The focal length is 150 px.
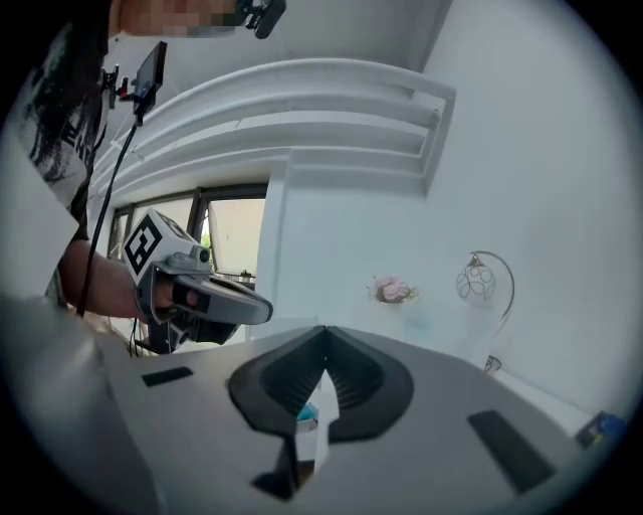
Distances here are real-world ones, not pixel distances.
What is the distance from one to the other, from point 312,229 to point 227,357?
85.1 centimetres

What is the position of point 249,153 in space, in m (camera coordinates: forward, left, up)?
(0.909, 0.540, 0.729)

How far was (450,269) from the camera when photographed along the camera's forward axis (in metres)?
0.623

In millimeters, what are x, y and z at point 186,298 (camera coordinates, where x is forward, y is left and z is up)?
(121, 142, -45)

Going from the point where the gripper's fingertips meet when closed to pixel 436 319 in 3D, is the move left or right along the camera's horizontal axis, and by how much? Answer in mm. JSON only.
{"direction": "right", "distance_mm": 442}

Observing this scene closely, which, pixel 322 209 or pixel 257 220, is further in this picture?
pixel 257 220

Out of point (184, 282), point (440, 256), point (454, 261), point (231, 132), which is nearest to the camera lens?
point (184, 282)

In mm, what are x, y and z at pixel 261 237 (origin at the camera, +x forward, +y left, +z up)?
(845, 368, 99)

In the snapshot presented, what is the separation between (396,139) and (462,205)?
2.266 feet

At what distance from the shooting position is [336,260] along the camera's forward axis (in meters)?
0.855

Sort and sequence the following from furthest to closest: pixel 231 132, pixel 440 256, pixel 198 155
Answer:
pixel 198 155, pixel 231 132, pixel 440 256

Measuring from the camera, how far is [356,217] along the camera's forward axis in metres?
0.877

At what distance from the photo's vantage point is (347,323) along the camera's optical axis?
81.3cm

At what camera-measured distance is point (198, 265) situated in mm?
164

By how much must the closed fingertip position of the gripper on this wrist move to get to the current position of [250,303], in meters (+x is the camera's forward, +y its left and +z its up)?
(0.034, 0.068, 0.004)

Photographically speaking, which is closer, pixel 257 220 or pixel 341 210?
pixel 341 210

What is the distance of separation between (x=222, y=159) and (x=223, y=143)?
0.176 m

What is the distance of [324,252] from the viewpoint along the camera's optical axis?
86.2cm

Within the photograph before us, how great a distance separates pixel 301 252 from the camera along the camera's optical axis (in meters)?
0.867

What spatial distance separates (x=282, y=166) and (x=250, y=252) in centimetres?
86.2

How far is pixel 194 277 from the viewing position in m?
0.141

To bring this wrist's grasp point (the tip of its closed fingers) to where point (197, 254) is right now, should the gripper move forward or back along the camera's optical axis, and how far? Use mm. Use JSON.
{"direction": "forward", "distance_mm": 57}

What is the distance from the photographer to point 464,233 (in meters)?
0.539

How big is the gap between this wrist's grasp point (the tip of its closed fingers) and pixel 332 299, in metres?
0.753

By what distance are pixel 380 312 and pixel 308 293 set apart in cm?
48.4

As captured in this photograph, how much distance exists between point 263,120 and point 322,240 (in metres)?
0.916

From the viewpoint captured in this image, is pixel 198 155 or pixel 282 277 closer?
pixel 282 277
